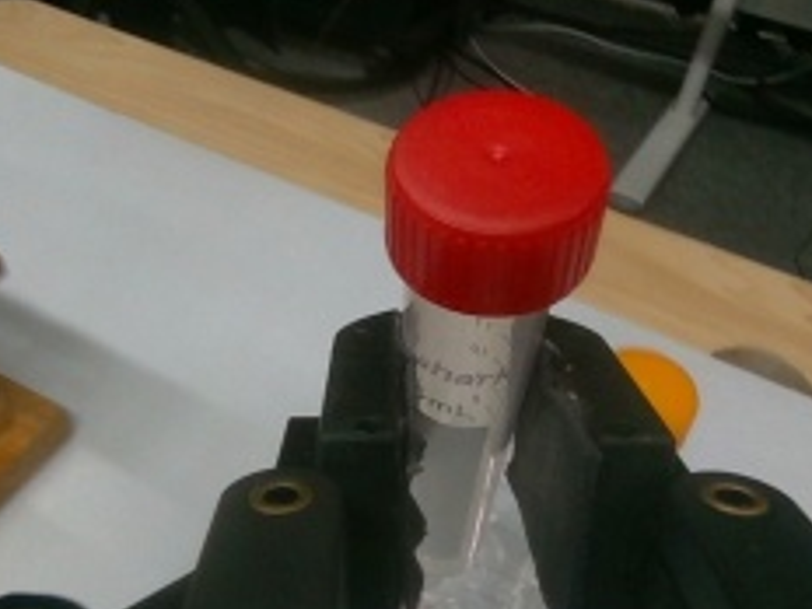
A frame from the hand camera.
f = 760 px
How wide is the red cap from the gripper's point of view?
Something like 0.7 inches.
